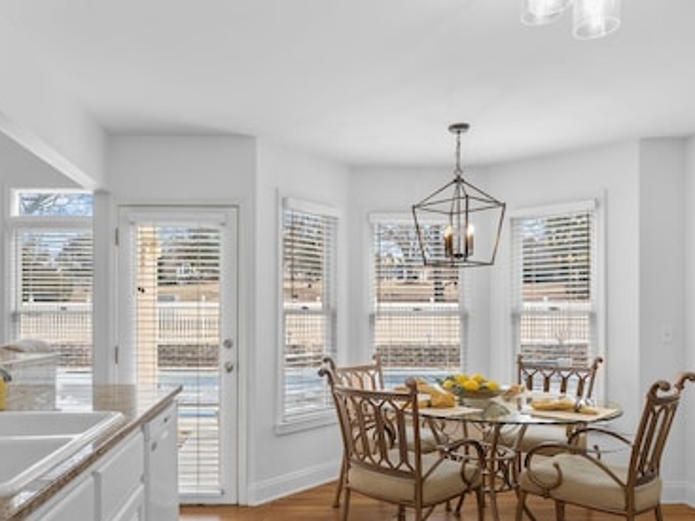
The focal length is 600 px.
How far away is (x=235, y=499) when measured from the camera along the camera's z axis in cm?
397

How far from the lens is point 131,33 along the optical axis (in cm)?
267

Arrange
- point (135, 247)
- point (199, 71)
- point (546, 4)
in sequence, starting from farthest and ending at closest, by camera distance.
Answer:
point (135, 247) > point (199, 71) > point (546, 4)

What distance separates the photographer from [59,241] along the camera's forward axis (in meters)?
4.81

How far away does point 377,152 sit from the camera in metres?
4.69

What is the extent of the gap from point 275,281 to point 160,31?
202cm

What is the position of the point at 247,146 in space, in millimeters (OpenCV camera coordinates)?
(-708, -779, 4184)

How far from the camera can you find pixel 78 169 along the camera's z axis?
347cm

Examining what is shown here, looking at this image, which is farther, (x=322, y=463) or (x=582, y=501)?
(x=322, y=463)

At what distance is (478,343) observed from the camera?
16.6 ft

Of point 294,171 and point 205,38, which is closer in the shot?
point 205,38

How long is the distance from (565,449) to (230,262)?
2393 millimetres

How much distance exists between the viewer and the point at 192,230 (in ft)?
13.5

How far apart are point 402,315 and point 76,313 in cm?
270

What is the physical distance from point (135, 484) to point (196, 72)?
208 cm

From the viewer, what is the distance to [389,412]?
3.40 m

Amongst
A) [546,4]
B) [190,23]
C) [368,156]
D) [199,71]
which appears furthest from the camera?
[368,156]

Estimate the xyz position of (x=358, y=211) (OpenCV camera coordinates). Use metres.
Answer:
(0.08, -0.40, 5.07)

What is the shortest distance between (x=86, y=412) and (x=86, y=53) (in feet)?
5.76

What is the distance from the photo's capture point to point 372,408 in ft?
10.3

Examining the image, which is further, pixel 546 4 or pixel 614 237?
pixel 614 237

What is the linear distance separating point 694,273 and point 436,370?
1.93 m

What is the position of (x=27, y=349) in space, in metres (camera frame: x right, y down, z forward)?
(-1.63, 0.45, 2.88)
